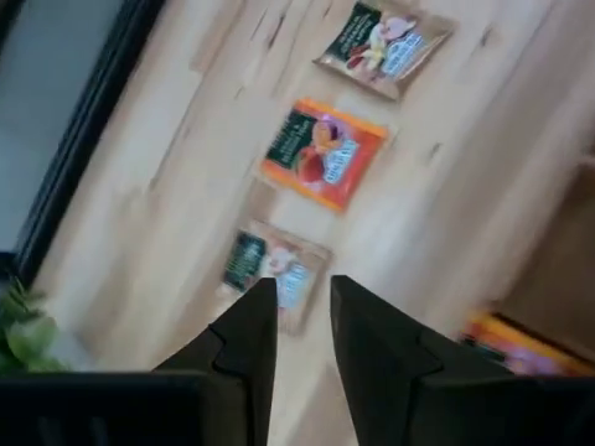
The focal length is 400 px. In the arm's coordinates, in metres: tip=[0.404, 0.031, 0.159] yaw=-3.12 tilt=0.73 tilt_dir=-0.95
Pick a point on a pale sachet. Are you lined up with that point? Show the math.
Pale sachet: pixel (273, 265)
Spot straight below the gripper: (403, 310)
Gap right in the image ≈ -0.089 m
Gap up in the image ≈ 0.034 m
Image right, in the arm's axes = (cos(yaw), sin(yaw)) = (cos(-3.12), sin(-3.12)) = (-1.000, -0.022)
Image up, in the arm's axes = (-sin(yaw), cos(yaw)) = (0.022, -1.000)
Move = gap right × image right + gap up × image up = -0.089 × (-1.000, -0.022) + 0.034 × (0.022, -1.000) = (0.090, -0.032) m
New position = tip + move = (0.404, 0.031) + (0.090, -0.032) = (0.494, -0.001) m
Distance to move = √(0.090² + (-0.032)²) = 0.096 m
Lined up (within 0.02 m)? 0.096 ≥ 0.02, so no
